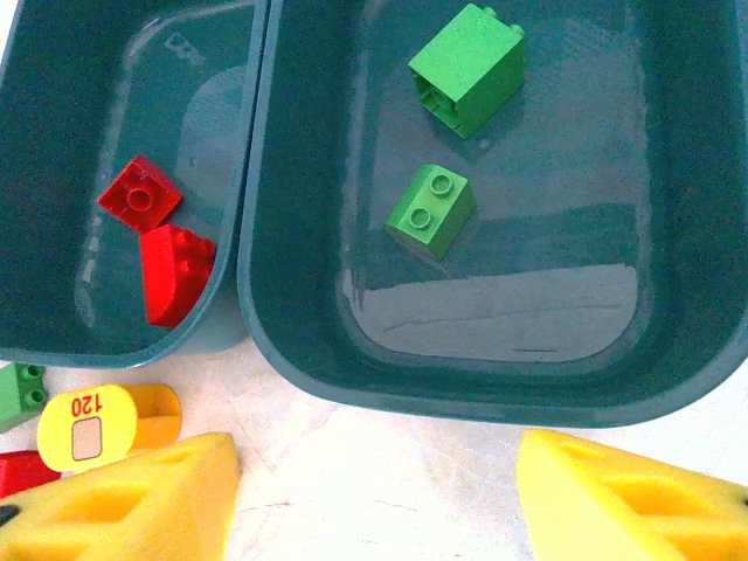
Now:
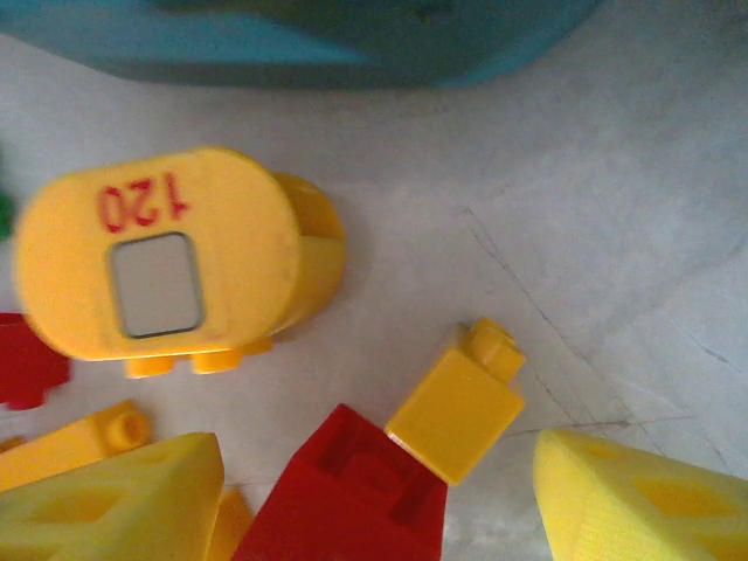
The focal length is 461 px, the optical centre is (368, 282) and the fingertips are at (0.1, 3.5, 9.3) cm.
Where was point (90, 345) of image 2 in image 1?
[60, 464]
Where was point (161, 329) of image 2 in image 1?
[86, 456]
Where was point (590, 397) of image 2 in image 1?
[274, 491]
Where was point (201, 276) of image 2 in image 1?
[102, 434]
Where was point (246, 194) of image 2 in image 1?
[120, 402]
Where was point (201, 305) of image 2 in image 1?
[101, 446]
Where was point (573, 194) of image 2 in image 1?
[267, 394]
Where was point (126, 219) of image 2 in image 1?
[80, 411]
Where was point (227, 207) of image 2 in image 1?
[114, 407]
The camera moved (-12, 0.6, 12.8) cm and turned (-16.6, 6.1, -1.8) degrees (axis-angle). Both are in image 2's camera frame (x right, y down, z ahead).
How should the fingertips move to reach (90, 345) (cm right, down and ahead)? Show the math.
Same point in image 1: (60, 464)
Lens distortion: too large to triangulate
Depth by eye: about 9.2 cm
Right of the camera = (x - centre x) * depth / focal length = (90 - 368) * 9.2 / 461 = -5.5 cm
Down from the camera = (y - centre y) * depth / focal length = (345 - 282) * 9.2 / 461 = 1.3 cm
From the fingertips = (right, down, depth) - fingertips = (-5.5, 1.3, 9.2) - (0.1, 3.5, 9.3) = (-5.6, -2.2, -0.1) cm
Between the fingers? no
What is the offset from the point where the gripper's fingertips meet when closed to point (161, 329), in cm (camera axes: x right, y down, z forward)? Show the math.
Same point in image 1: (86, 456)
Lens distortion: small
With the camera's turn undone = (86, 456) rotated by (16.6, -6.1, 1.8) degrees = (31, 312)
Disparity in x = 31 - 161 = -130 px
Pixels from centre = 31 - 368 = -337 px
Depth = (focal length * move right - pixels from centre * move ahead) / disparity = (461 * (-12) - (-337) * 12.8) / (-130) = (-5532 - (-4313.6)) / (-130) = -1218.4 / (-130) = 9.4 cm
Right of the camera = (x - centre x) * depth / focal length = (161 - 368) * 9.4 / 461 = -4.2 cm
Down from the camera = (y - centre y) * depth / focal length = (329 - 282) * 9.4 / 461 = 1.0 cm
From the fingertips = (right, down, depth) - fingertips = (-4.2, 1.0, 9.4) - (0.1, 3.5, 9.3) = (-4.3, -2.5, 0.1) cm
Between the fingers? no
